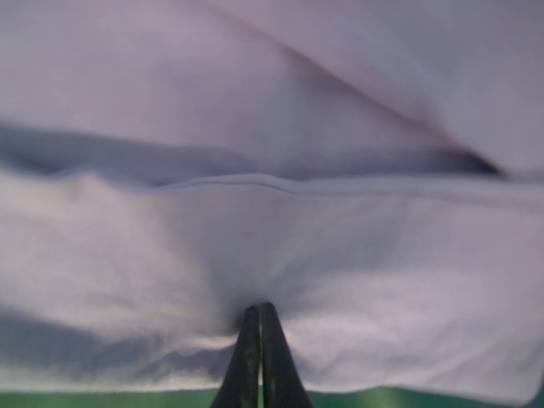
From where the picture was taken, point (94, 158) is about 6.6 centimetres away.
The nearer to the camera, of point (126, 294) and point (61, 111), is point (61, 111).
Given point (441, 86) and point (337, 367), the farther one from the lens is point (337, 367).
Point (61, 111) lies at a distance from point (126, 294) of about 6.0 centimetres.
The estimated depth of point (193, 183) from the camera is 7.3 centimetres.
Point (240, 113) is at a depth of 7.2 centimetres.
